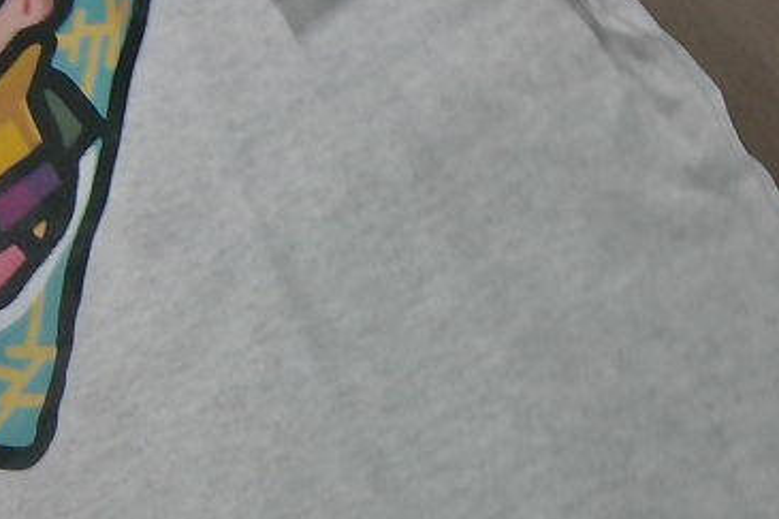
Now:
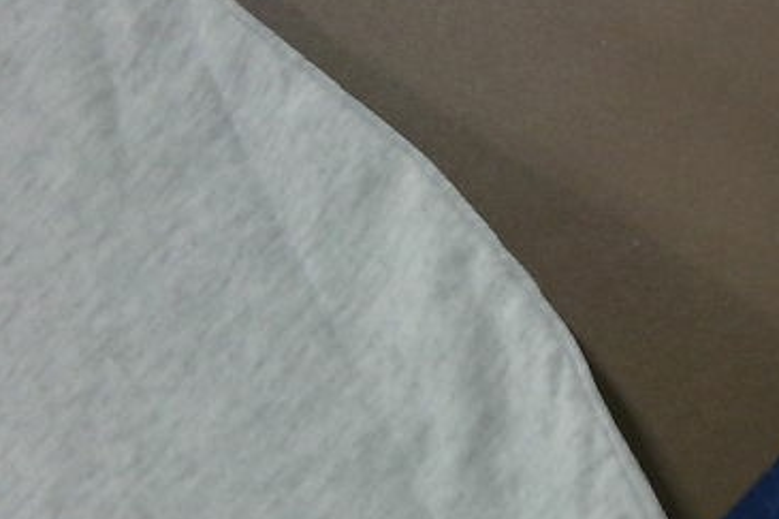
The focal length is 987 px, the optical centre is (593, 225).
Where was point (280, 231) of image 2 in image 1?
out of view
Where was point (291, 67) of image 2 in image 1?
out of view
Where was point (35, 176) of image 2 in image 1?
out of view
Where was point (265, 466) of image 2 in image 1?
out of view
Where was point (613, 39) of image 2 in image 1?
out of view
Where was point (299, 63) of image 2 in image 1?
out of view
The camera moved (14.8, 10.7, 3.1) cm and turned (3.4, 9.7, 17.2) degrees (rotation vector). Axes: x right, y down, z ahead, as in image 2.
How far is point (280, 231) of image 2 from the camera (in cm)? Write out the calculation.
In image 1: out of view, so can't triangulate
Depth ≈ 21.7 cm
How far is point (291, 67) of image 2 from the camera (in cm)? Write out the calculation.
In image 1: out of view, so can't triangulate
Depth ≈ 22.1 cm
